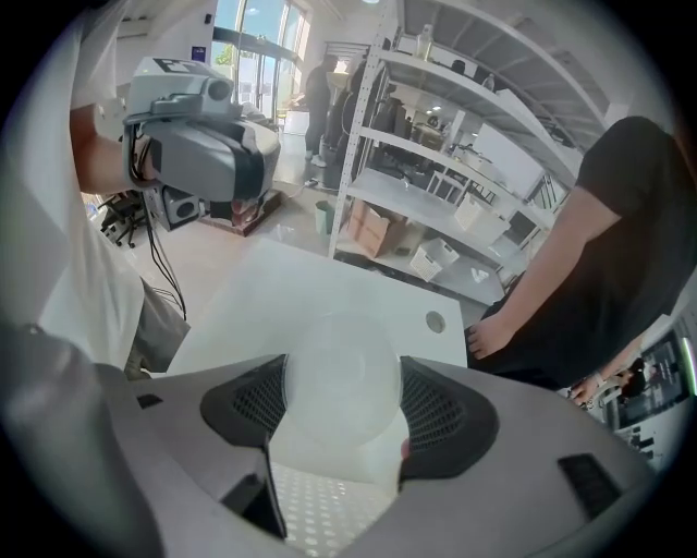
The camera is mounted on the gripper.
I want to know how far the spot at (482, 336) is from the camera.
14.6 in
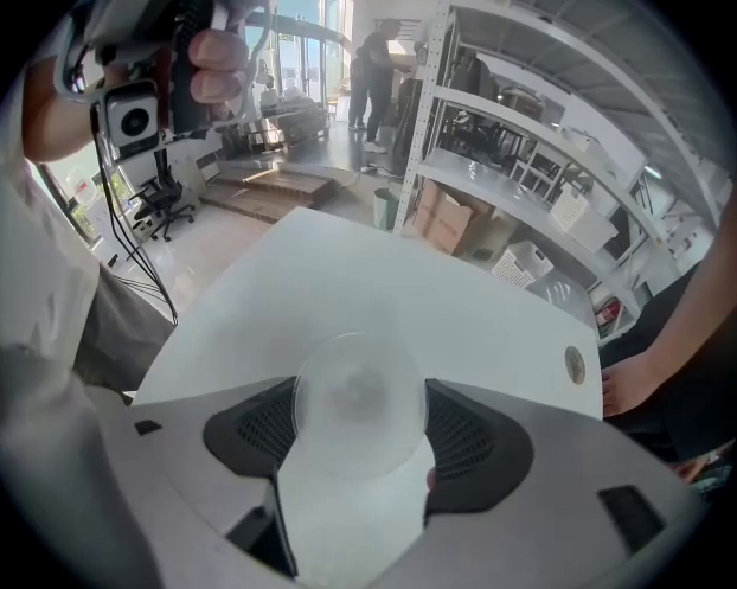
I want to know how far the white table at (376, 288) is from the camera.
8.4 in
